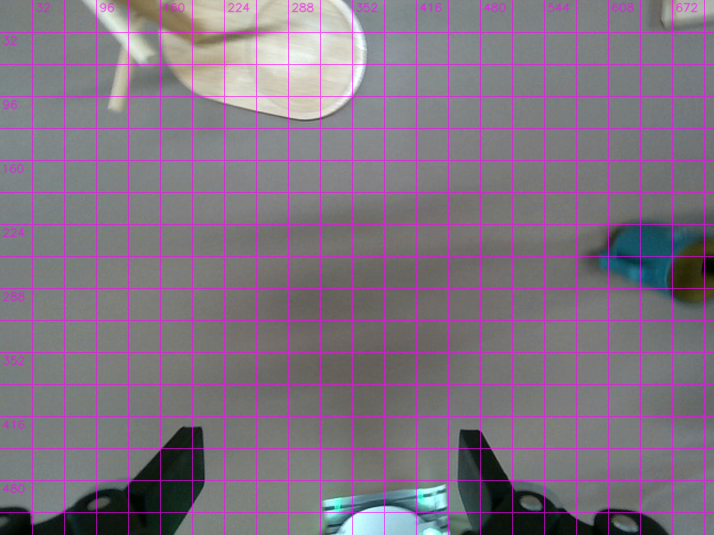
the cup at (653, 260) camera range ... 47 cm
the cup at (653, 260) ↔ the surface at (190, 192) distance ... 53 cm
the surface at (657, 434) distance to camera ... 67 cm
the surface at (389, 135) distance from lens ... 50 cm
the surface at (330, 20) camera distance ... 45 cm
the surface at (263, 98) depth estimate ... 48 cm
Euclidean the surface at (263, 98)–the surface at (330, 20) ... 11 cm
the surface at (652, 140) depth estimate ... 52 cm
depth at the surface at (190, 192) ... 52 cm
